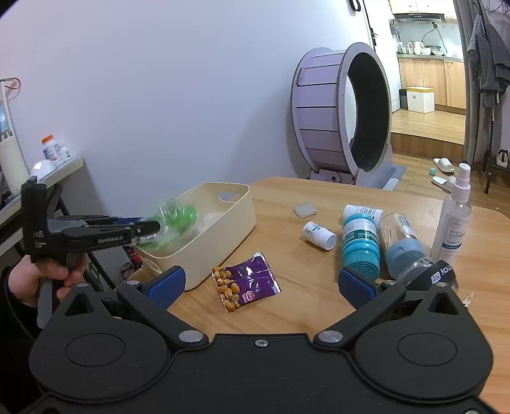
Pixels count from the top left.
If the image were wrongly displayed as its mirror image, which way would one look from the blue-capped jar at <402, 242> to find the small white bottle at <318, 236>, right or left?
right
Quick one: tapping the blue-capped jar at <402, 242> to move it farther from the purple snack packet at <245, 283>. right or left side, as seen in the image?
left
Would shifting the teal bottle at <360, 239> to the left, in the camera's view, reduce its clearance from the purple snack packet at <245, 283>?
yes
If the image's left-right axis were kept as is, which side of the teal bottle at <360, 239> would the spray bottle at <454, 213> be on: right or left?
right
